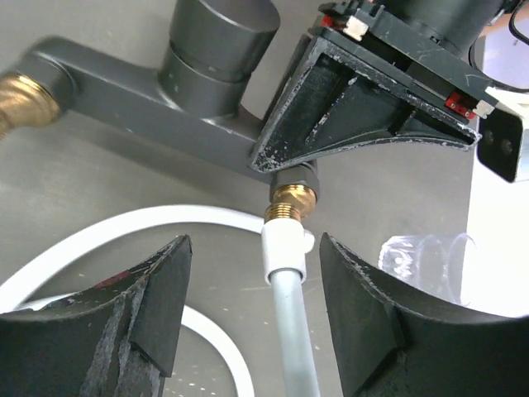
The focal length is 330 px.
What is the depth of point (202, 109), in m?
0.179
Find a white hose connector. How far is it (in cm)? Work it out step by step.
Position in the image: (282, 235)
Endpoints: (263, 251), (305, 249)
Size in pixels = √((305 - 263)² + (251 - 249)²) = 42 px
True size ≈ 2.1 cm
Depth = focal length · true size / size in pixels = 330 · 2.1 / 42 = 16.5 cm
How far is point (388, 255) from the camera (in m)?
0.413
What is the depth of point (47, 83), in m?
0.154
